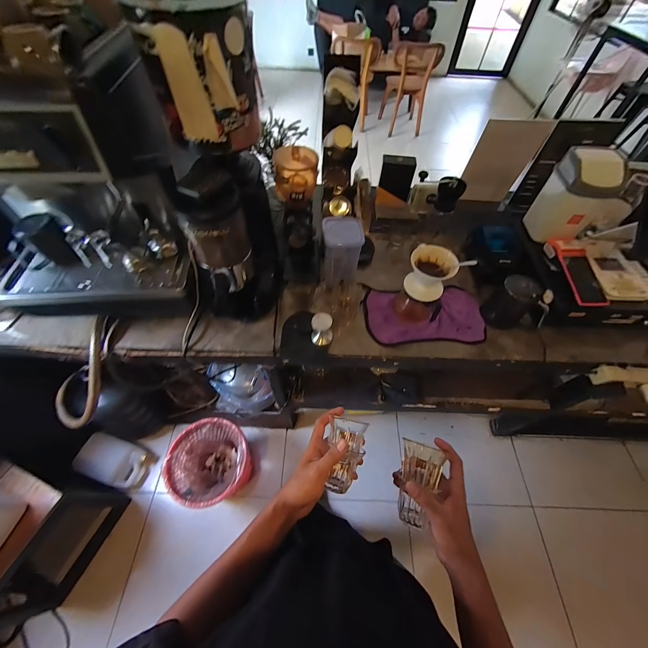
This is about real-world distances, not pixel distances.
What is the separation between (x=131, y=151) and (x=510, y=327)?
0.955m

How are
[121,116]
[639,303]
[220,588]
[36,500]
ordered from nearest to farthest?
1. [220,588]
2. [121,116]
3. [639,303]
4. [36,500]

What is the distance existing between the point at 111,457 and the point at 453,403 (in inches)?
61.04

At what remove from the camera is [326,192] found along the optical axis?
91.1 cm

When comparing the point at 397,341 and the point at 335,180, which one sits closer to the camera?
the point at 397,341

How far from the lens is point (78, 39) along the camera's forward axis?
42.1cm

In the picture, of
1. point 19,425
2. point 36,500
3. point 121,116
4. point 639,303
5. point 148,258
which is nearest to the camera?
point 121,116

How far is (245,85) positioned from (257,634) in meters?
0.708

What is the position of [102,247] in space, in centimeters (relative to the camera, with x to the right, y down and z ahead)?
(-49.7, -17.2, 63.4)

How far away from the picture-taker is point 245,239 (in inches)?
23.71

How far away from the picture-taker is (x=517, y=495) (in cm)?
141.7

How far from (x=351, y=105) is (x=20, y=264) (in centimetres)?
88.3

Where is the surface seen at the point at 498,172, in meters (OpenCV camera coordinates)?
(0.638, -0.556, 1.035)

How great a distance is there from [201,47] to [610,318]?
1.082 m

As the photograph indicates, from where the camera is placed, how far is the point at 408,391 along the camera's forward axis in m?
1.159

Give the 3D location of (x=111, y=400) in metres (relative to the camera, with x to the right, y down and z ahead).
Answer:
(-0.876, 0.314, 1.165)

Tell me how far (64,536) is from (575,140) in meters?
2.369

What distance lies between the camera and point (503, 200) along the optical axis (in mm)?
1129

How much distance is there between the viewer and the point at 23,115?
0.384 m

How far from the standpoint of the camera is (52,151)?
1.400ft

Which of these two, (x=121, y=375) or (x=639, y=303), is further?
(x=121, y=375)

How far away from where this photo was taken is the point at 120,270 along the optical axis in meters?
0.680

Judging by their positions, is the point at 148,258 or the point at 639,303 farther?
the point at 639,303
